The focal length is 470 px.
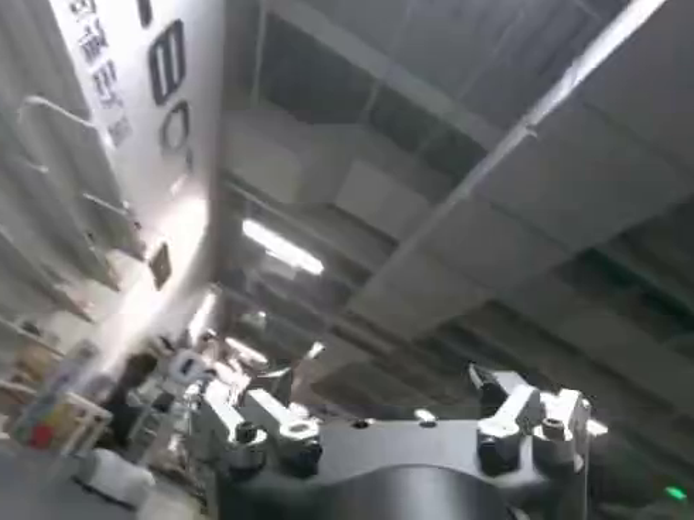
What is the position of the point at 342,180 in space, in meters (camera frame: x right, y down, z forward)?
(-0.042, -0.907, 5.372)

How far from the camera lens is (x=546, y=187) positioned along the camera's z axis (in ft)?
10.276

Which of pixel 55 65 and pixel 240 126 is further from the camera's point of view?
pixel 240 126

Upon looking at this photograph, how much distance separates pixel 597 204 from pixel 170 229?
4630mm

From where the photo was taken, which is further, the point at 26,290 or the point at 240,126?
the point at 240,126

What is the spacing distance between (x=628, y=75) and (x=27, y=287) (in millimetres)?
3859

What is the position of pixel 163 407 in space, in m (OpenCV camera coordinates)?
(-1.780, 1.434, 4.567)

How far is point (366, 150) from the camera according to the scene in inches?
198.94

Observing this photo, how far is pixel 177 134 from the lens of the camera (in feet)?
14.945

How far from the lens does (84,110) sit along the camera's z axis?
7.773 feet

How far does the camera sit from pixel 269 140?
5.355 meters

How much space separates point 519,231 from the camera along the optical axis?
362.8cm

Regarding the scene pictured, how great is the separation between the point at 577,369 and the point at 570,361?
5.08 inches

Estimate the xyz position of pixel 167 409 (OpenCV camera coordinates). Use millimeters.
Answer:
(-1740, 1448, 4567)

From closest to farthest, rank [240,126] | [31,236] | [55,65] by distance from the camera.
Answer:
[55,65], [31,236], [240,126]

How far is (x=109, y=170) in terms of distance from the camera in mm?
2787

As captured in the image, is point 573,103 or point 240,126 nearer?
point 573,103

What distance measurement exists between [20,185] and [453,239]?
10.323ft

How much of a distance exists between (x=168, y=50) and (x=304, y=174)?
2.253 meters

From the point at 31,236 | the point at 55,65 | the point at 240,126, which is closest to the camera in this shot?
the point at 55,65

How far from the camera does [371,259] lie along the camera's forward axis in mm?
6086

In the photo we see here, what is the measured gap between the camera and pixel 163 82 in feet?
12.407

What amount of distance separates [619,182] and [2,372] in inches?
173.71
